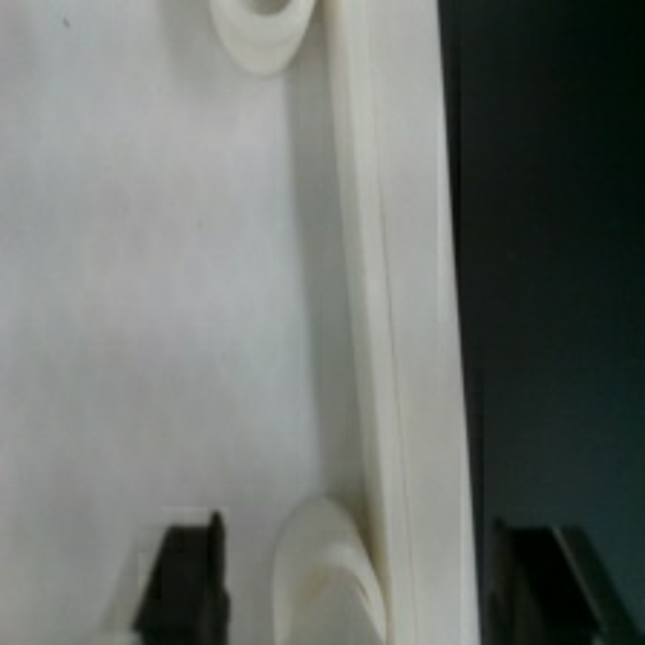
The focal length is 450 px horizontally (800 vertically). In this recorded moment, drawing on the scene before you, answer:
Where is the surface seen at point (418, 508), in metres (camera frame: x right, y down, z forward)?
(0.028, 0.032, 0.137)

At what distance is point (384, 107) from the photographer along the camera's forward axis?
127 millimetres

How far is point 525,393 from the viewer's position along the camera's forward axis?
17.4 centimetres

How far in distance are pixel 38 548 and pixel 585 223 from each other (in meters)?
0.20

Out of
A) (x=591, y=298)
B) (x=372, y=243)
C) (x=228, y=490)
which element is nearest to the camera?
(x=372, y=243)

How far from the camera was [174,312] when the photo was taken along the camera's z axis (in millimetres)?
144

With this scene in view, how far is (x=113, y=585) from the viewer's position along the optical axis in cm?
14.6

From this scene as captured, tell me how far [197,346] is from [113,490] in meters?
0.04

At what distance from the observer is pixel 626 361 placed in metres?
0.18

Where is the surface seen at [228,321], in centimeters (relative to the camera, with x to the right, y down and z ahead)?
(-3.2, 0.1, 14.7)

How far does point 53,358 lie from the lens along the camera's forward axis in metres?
0.14

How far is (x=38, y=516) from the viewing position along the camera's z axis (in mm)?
141

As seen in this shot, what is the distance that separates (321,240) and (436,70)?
47 millimetres

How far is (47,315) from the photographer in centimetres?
13.8

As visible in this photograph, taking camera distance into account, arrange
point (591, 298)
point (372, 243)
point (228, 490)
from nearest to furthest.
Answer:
point (372, 243) < point (228, 490) < point (591, 298)

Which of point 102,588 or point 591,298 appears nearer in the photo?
point 102,588

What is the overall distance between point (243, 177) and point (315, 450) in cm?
5.7

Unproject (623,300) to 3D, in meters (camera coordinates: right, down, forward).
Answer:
(0.116, -0.004, 0.179)

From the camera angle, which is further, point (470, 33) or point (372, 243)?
point (470, 33)

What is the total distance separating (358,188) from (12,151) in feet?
0.33

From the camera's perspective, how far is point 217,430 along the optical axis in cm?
14.9

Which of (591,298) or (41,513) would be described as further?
(591,298)
